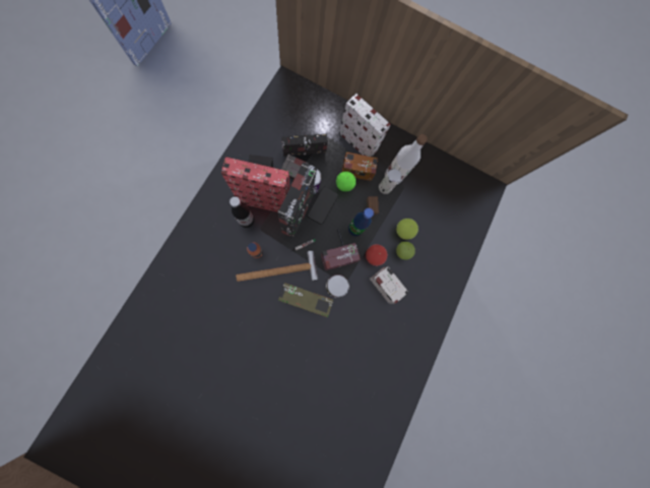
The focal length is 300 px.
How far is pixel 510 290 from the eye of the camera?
1.975 metres

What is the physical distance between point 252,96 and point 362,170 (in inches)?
50.99

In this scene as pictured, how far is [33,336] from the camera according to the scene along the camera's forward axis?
1.673 m

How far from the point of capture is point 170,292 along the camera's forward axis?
1.113m

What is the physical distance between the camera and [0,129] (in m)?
1.865

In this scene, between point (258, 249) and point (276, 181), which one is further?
point (258, 249)

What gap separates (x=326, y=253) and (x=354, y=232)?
142mm

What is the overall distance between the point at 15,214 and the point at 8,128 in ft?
1.831

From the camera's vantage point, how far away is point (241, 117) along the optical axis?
2026 millimetres

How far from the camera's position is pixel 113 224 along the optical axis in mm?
1823

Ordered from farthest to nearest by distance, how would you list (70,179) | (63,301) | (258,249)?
(70,179)
(63,301)
(258,249)

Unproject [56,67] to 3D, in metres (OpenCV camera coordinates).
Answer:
(-1.745, -1.145, 1.972)

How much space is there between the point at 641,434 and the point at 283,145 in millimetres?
2721

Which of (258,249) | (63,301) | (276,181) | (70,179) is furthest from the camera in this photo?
(70,179)

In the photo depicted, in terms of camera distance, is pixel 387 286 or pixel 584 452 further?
pixel 584 452

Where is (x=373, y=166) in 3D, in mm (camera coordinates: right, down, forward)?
(191, -307, 1199)

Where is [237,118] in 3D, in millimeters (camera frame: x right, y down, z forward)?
(-585, -835, 2022)

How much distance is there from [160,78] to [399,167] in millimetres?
1830

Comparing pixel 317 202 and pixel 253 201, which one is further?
pixel 317 202

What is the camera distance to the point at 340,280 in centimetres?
114.2

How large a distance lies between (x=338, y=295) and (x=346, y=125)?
2.182ft

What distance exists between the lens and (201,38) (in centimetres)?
210.8

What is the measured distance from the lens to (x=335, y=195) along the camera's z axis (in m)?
1.230
